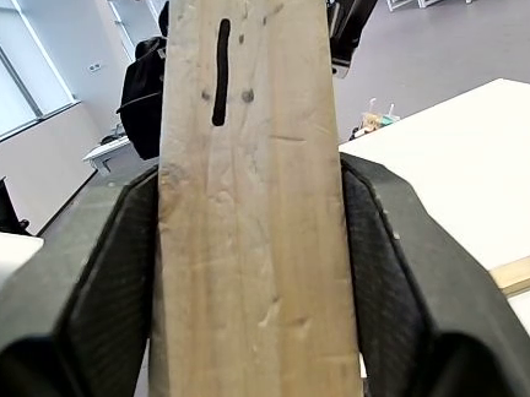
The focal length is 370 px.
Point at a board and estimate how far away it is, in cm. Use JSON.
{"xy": [254, 333], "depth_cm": 7.3}
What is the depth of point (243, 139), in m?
0.082
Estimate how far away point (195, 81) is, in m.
0.086
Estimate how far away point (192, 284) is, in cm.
7.6
